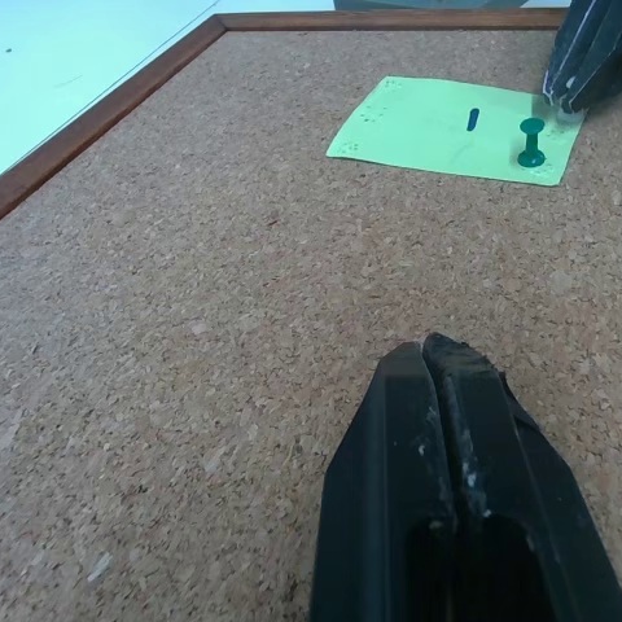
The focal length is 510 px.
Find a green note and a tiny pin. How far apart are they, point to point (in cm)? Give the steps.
Green note: pixel (411, 123), depth: about 17.2 cm
Tiny pin: pixel (531, 158), depth: about 14.9 cm
Offset across the image: about 3.9 cm
Depth offset = 17.2 - 14.9 = 2.3 cm
Straight-line distance = sqrt(offset across the image^2 + depth offset^2) = sqrt(3.9^2 + 2.3^2) = 4.5 cm
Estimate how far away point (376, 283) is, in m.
0.126
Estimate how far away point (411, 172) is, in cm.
15.4
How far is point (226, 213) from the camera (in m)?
0.153
